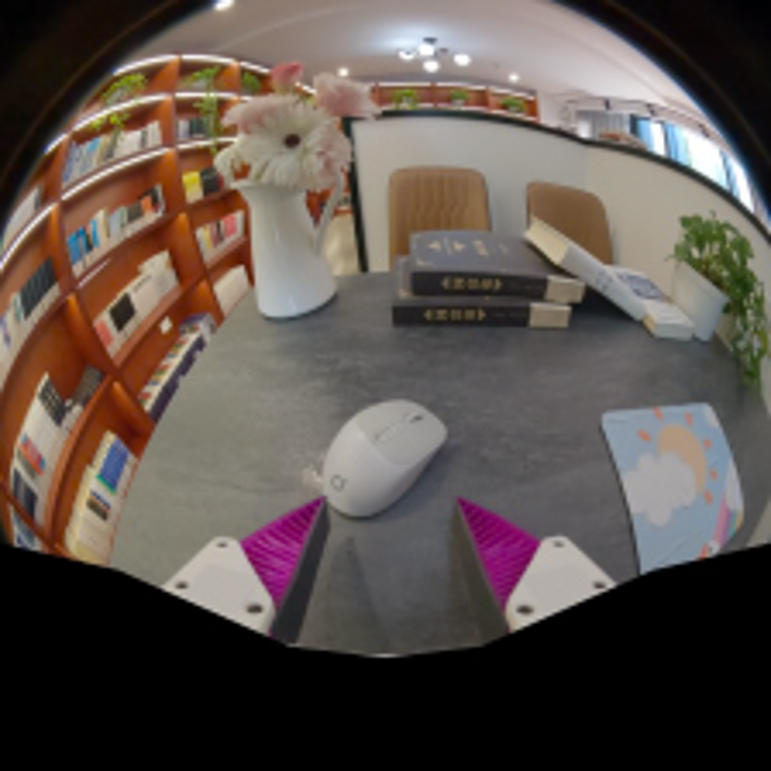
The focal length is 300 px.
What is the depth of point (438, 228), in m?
1.09
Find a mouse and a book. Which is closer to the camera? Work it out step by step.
Mouse: at (383, 449), depth ≈ 20.2 cm
Book: at (404, 308), depth ≈ 35.2 cm
Depths: 20.2 < 35.2
Closer: mouse
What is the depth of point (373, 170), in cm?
106.9
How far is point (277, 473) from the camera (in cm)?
23.5
